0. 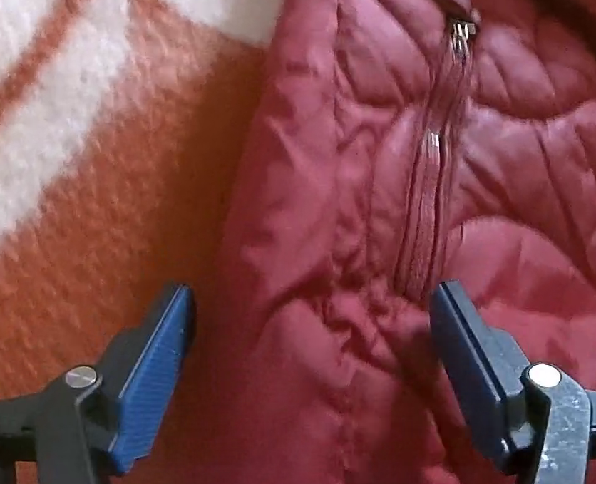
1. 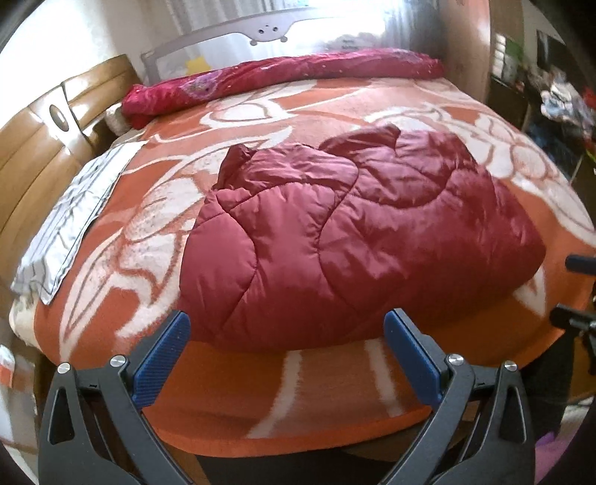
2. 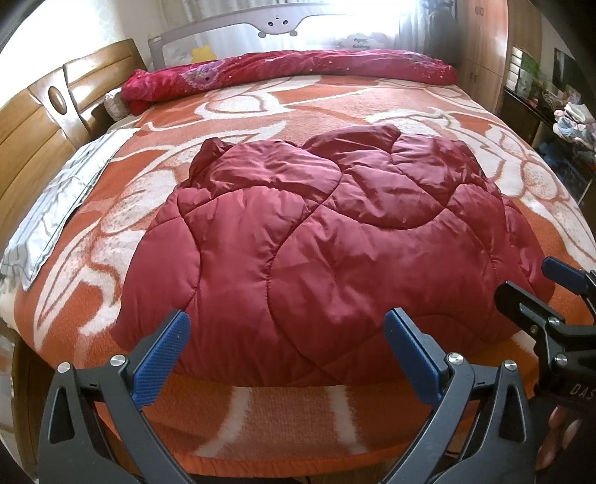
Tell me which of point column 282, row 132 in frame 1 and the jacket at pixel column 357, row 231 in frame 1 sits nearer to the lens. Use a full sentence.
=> From the camera's viewpoint, the closer of point column 282, row 132 in frame 1 and the jacket at pixel column 357, row 231 in frame 1 is the jacket at pixel column 357, row 231 in frame 1.
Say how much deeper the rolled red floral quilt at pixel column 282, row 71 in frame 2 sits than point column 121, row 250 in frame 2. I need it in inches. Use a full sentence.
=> The extra depth of the rolled red floral quilt at pixel column 282, row 71 in frame 2 over point column 121, row 250 in frame 2 is 19.8 in.
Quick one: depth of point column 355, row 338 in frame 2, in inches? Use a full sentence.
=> From the lens, point column 355, row 338 in frame 2 is about 5.4 in away.
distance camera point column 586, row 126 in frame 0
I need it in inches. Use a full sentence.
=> Relative to the camera, point column 586, row 126 in frame 0 sits at a depth of 7.9 in.
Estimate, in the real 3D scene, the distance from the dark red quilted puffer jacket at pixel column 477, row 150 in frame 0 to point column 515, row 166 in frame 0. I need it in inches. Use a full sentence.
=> The direct distance between the dark red quilted puffer jacket at pixel column 477, row 150 in frame 0 and point column 515, row 166 in frame 0 works out to 0.9 in.
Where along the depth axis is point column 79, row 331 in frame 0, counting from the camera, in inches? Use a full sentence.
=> By my estimate, point column 79, row 331 in frame 0 is 4.9 in from the camera.
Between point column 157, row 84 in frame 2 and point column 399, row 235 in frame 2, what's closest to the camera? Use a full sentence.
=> When point column 157, row 84 in frame 2 and point column 399, row 235 in frame 2 are compared by distance to the camera, the closer is point column 399, row 235 in frame 2.
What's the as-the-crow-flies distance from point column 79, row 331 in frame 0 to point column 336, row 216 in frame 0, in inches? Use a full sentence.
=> The distance from point column 79, row 331 in frame 0 to point column 336, row 216 in frame 0 is 3.4 in.
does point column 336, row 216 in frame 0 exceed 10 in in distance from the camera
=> no
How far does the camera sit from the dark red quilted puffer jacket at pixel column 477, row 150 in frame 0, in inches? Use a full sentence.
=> The z-distance from the camera to the dark red quilted puffer jacket at pixel column 477, row 150 in frame 0 is 6.4 in.
